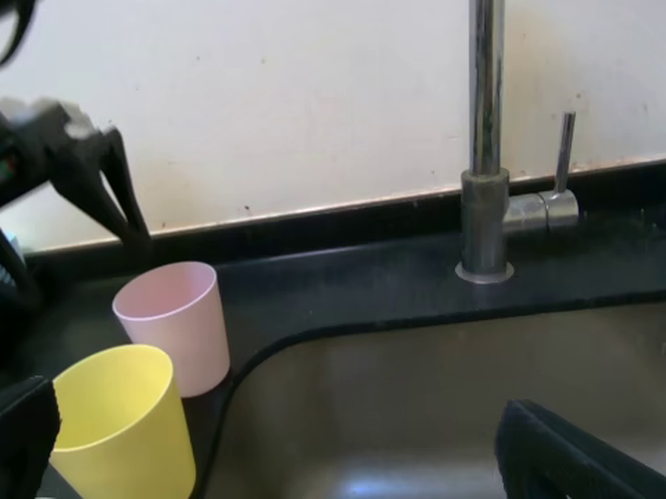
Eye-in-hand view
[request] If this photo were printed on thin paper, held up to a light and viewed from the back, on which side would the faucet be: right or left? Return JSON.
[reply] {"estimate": "left"}
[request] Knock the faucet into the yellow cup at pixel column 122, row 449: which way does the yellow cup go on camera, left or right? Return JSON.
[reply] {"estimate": "left"}
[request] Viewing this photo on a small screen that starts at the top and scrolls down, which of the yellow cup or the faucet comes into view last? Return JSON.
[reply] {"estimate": "the yellow cup"}
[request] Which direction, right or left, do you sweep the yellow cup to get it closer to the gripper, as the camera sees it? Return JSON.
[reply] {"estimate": "right"}
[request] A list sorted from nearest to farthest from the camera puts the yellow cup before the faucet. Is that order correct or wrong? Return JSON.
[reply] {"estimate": "correct"}
